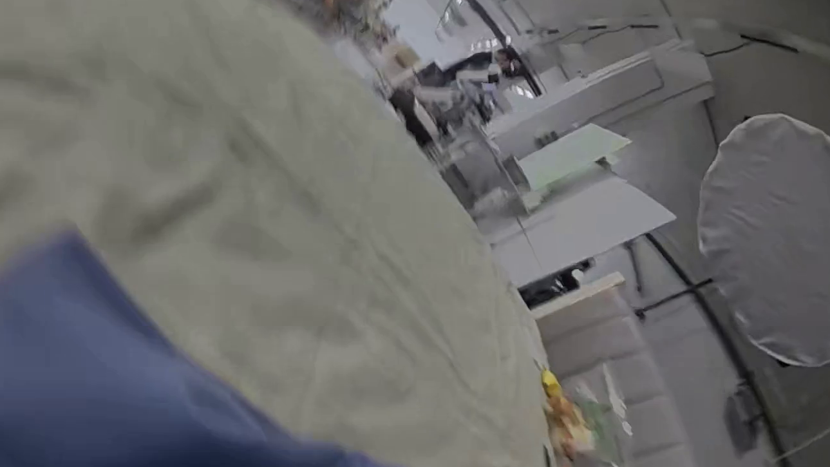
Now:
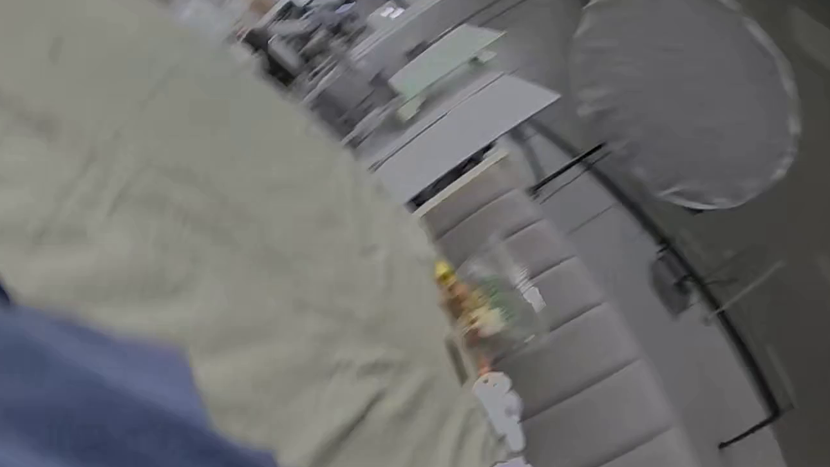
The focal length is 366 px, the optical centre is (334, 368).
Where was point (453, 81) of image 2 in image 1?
[578, 179]
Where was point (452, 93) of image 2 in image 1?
[576, 190]
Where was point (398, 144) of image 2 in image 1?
[517, 229]
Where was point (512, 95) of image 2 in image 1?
[631, 204]
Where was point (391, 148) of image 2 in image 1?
[511, 231]
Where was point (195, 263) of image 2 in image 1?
[420, 368]
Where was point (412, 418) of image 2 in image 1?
out of view
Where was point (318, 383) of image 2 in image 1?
out of view
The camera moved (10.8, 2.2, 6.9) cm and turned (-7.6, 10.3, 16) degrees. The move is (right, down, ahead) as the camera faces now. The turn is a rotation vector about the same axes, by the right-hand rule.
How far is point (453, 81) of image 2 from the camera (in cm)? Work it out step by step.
In image 1: (578, 179)
Lens distortion: too large to triangulate
Depth by eye ≈ 296.2 cm
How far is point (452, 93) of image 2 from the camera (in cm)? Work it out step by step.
In image 1: (576, 190)
Lens distortion: too large to triangulate
Depth by eye ≈ 287.6 cm
